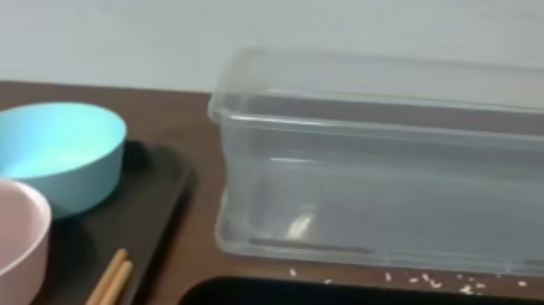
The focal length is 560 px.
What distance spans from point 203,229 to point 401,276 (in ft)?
0.477

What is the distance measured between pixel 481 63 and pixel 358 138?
1.026ft

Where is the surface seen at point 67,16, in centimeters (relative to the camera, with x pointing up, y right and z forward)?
(14.4, -21.4, 61.1)

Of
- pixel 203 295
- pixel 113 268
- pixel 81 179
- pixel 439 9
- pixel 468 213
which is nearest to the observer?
pixel 203 295

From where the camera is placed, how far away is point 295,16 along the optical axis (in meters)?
0.582

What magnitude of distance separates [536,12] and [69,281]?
49.8 centimetres

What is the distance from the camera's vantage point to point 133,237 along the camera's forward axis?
39.6 cm

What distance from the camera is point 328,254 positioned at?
37.4 centimetres

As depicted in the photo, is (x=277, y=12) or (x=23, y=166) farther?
(x=277, y=12)

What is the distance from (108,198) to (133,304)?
0.123m

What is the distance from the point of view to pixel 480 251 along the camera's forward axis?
382 millimetres

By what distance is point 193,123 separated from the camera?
0.564m

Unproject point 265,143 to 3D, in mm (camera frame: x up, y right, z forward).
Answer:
(5, -3, 347)

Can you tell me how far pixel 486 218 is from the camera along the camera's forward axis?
41.7 centimetres

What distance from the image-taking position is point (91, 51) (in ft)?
2.059

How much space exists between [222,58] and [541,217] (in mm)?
364

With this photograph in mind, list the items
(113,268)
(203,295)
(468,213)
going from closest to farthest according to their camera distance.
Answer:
(203,295)
(113,268)
(468,213)

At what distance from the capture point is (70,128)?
0.468 m

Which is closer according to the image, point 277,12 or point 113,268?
point 113,268

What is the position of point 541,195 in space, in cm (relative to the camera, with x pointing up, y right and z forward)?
(-3.6, 22.7, 44.5)

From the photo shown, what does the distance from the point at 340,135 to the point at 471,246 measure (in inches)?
5.58

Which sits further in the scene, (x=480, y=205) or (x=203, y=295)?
(x=480, y=205)

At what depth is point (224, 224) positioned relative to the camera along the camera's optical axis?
39.9 cm
